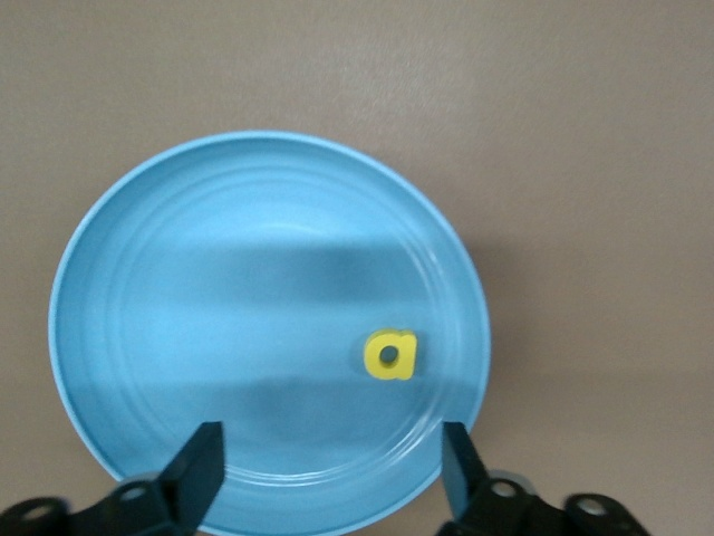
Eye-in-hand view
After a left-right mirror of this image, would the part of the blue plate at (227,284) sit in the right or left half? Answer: right
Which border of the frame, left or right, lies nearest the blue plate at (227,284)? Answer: left
